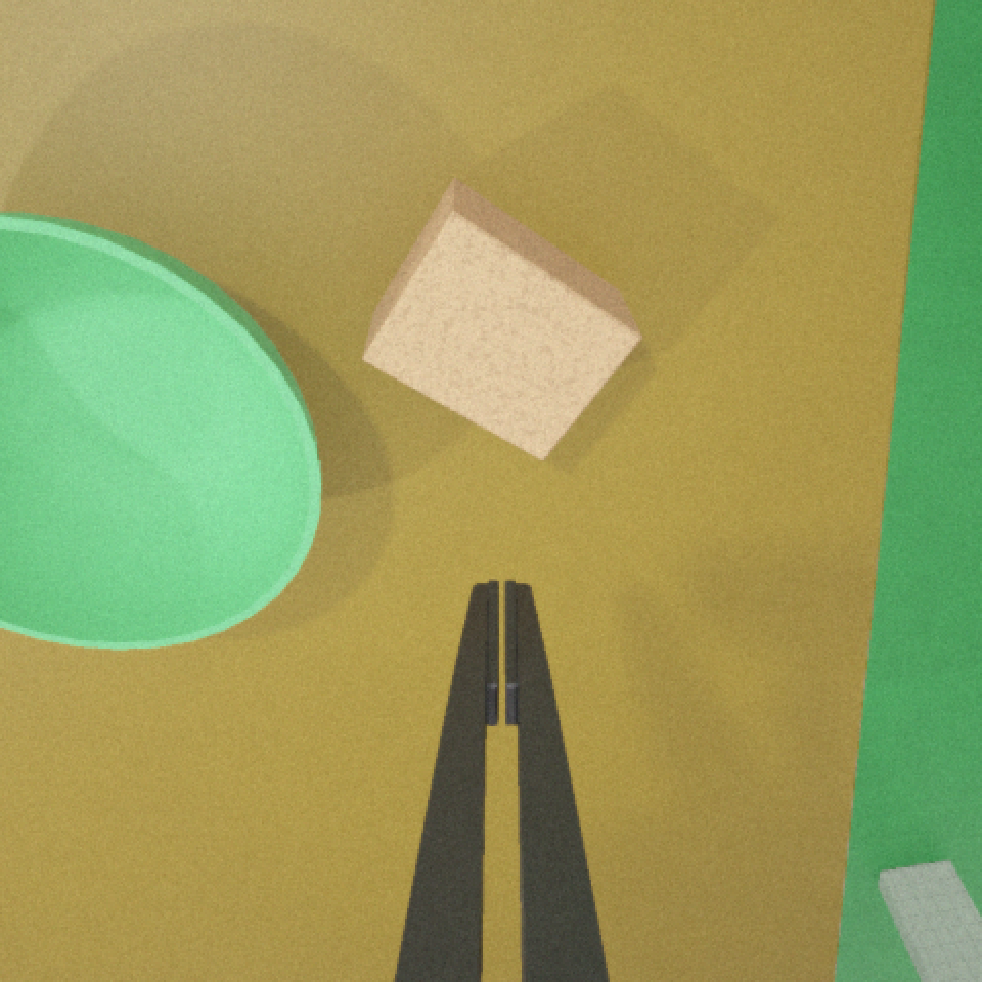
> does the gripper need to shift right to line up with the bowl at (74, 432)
no
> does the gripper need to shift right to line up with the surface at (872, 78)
yes
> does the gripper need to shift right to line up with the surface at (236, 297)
no
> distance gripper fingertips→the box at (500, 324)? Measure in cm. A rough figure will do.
around 11 centimetres
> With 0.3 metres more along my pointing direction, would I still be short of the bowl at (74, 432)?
no
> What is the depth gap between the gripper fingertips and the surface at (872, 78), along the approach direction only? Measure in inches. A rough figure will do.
around 6 inches
